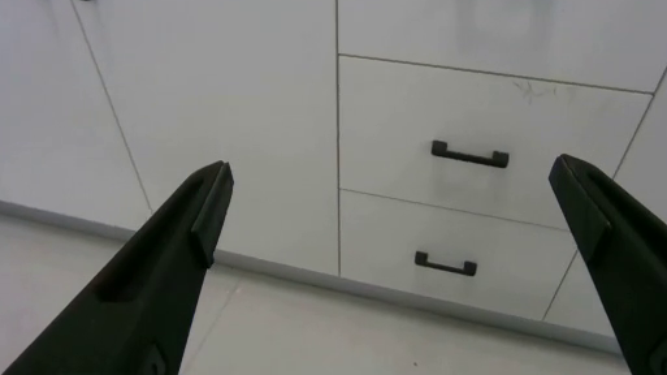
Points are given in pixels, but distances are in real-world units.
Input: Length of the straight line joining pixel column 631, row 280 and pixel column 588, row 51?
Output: 451 mm
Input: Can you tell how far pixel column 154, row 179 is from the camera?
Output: 797 mm
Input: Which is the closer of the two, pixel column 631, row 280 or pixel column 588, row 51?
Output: pixel column 631, row 280
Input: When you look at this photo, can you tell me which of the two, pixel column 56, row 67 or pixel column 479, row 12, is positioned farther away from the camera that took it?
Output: pixel column 56, row 67
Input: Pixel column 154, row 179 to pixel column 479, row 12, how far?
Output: 614 mm
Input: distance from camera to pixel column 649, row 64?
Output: 437 mm
